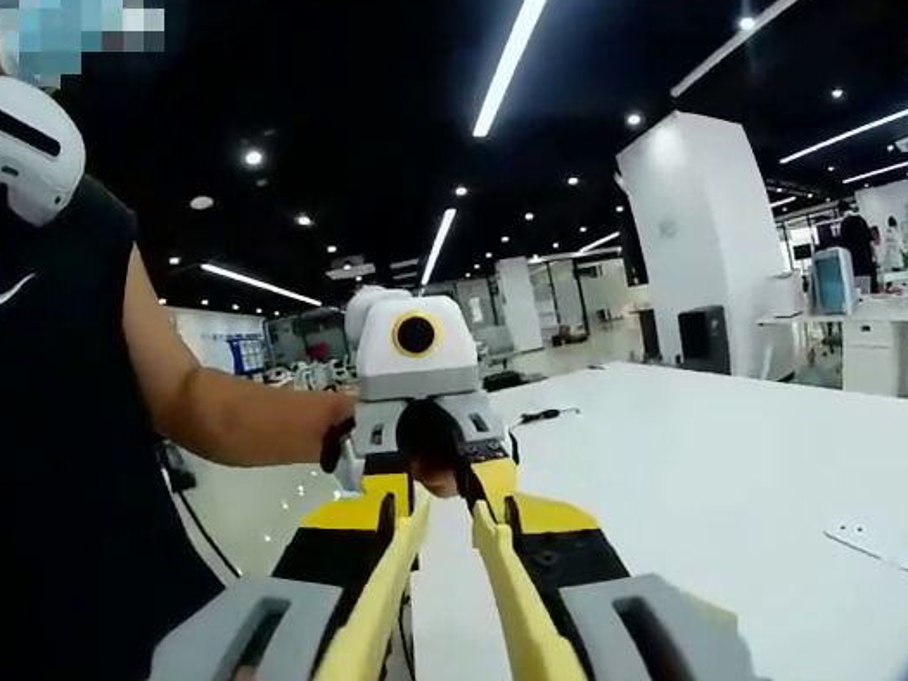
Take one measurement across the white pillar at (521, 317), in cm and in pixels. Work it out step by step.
Real span: about 136.2 cm
Endpoints: (510, 260), (528, 350)
Span in the image = sqrt((528 - 510)^2 + (350 - 260)^2) = 92 px
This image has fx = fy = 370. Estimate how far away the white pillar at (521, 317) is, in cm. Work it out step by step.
Depth = focal length * real span / span in the image = 370 * 136.2 / 92 = 547.8 cm
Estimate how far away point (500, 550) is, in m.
0.075
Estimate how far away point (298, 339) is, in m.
5.529
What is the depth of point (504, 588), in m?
0.065
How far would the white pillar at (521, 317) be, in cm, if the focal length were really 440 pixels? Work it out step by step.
Depth = focal length * real span / span in the image = 440 * 136.2 / 92 = 651.4 cm
